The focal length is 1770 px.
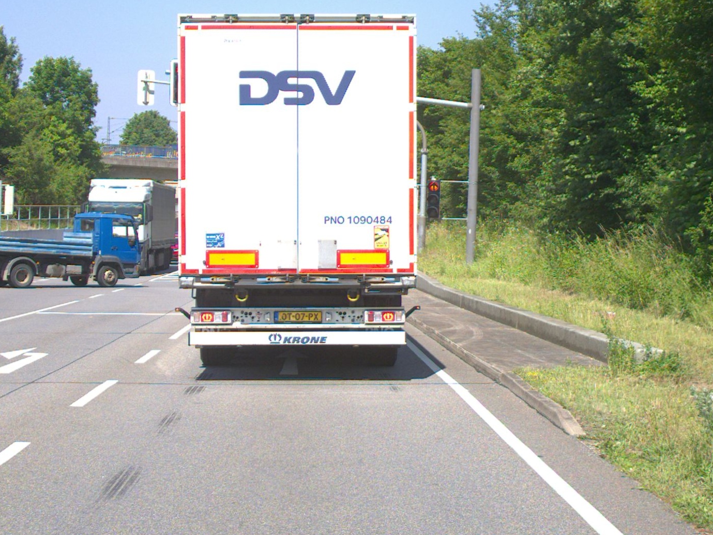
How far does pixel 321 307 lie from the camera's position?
2073cm

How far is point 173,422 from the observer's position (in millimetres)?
14790

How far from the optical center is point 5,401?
16.4 m

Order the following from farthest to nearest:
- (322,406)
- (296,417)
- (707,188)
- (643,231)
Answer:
1. (643,231)
2. (707,188)
3. (322,406)
4. (296,417)

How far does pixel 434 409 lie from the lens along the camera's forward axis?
1601 cm

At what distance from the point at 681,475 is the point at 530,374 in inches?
288

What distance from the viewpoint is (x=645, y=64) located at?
114ft

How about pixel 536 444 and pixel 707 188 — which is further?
pixel 707 188

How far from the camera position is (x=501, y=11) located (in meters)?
66.6

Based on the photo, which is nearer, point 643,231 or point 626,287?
point 626,287

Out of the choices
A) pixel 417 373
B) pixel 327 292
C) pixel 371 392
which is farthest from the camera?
pixel 327 292

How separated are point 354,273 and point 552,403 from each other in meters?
3.56

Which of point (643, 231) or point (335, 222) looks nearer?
point (335, 222)

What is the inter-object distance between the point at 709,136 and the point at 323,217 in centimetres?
1143

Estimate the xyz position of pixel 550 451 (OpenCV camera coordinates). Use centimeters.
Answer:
(142, 134, 1302)

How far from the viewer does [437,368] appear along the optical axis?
829 inches

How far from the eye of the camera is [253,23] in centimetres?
1870

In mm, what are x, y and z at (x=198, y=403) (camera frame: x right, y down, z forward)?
(-1461, 1248, 16321)

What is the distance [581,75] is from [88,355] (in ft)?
84.3

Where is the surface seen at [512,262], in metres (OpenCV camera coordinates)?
(4.29, -0.15, 48.87)

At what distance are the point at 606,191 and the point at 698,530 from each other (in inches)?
1130

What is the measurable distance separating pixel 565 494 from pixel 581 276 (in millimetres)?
25872

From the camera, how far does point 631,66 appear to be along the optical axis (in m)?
37.2
